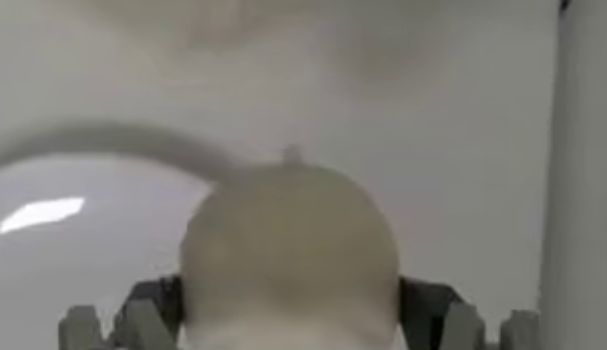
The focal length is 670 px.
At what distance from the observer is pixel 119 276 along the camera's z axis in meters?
0.417

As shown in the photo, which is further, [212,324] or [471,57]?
[471,57]

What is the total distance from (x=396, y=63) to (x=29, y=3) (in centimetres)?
25.9

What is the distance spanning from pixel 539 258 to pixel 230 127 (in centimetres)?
24.6

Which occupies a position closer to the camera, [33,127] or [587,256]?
[33,127]

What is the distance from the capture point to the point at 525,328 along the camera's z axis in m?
0.181

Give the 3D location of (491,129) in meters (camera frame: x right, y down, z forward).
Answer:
(0.138, -0.034, 0.502)

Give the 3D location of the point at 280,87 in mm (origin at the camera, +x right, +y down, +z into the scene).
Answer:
(-17, -61, 463)

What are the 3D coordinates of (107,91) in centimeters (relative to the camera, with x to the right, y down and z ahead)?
(-13.0, -5.5, 43.1)

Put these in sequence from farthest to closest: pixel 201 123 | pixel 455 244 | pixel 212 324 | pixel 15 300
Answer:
pixel 455 244
pixel 201 123
pixel 15 300
pixel 212 324

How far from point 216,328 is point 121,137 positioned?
239 millimetres

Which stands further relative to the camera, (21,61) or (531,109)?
(531,109)

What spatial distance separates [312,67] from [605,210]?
0.229 meters

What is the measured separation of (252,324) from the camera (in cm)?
22.1

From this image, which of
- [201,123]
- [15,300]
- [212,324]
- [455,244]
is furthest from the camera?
[455,244]

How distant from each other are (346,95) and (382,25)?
2.41 inches

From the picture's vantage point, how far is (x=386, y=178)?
477mm

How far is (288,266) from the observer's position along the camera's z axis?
0.226m

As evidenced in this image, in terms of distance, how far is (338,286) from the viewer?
0.745 feet

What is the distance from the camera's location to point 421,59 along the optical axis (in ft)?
1.618

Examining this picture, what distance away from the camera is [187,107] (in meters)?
0.445

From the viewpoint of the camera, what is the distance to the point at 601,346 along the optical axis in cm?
46.4

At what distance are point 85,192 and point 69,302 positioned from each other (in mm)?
69
